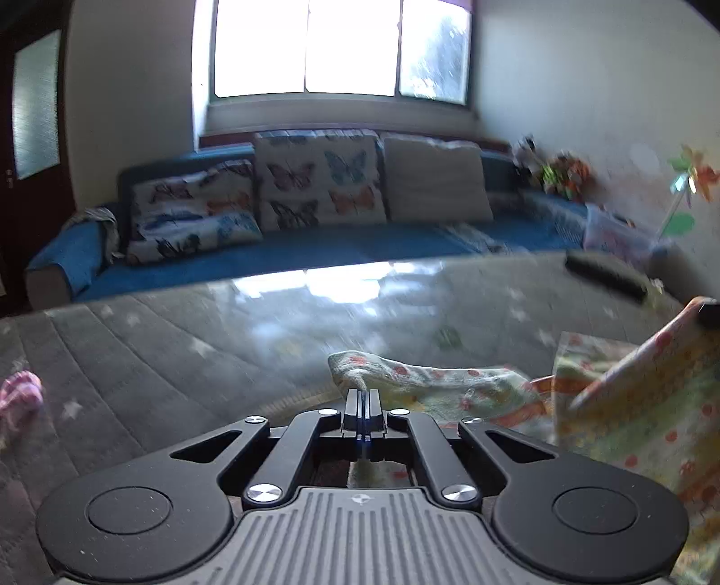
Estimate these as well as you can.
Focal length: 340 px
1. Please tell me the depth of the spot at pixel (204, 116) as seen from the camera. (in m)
About 1.60 m.
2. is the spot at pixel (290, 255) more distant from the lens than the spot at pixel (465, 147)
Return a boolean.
false
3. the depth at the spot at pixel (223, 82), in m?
Roughly 1.74 m from the viewpoint.
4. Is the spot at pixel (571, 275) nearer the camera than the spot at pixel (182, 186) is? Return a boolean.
true
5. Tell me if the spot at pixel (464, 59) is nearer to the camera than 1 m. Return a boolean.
false
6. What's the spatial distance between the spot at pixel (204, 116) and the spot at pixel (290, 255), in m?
Best guess: 1.28 m.
